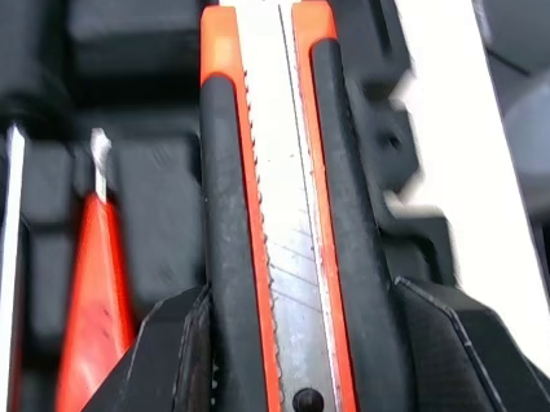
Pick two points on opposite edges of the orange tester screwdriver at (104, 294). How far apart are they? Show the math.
True span ≈ 1.2 cm
Opposite edges: (73, 290), (129, 298)
Span in pixels = √((129 - 73)² + (298 - 290)²) = 57 px
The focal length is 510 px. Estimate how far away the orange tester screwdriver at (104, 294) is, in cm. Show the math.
Depth = focal length × true span / span in pixels = 510 × 1.2 / 57 = 10.7 cm
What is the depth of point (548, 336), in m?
0.13
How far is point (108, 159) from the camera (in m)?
0.12
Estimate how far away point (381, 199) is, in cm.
11.4
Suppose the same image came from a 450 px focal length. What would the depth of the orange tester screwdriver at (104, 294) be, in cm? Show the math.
Depth = focal length × true span / span in pixels = 450 × 1.2 / 57 = 9.5 cm
